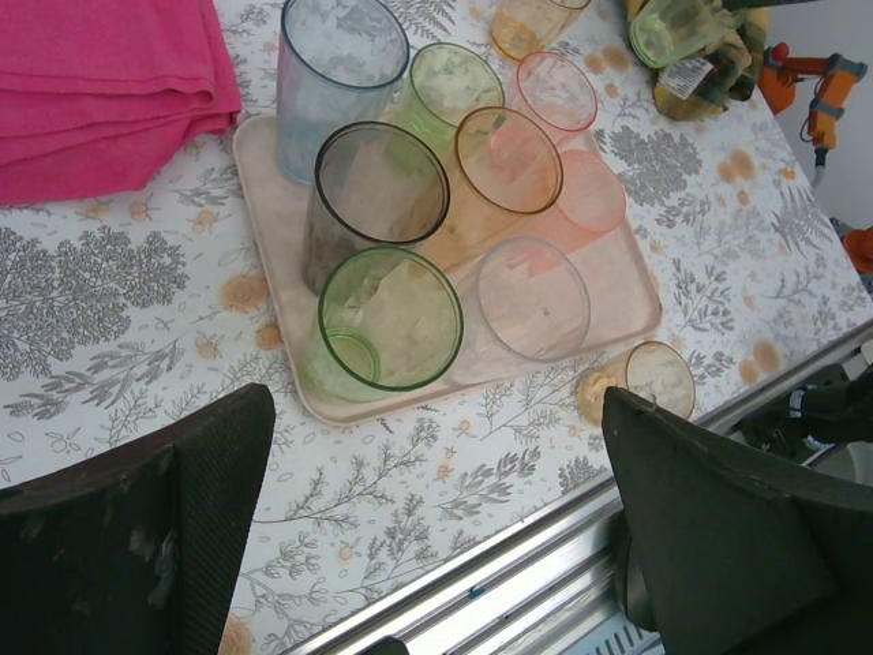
1. Guess how far the tray near (625,306) is from the lens. (Unit: m) Roughly is fine.
0.55
2. Looking at the gripper, is the tray near (625,306) off to its left or its right?
right
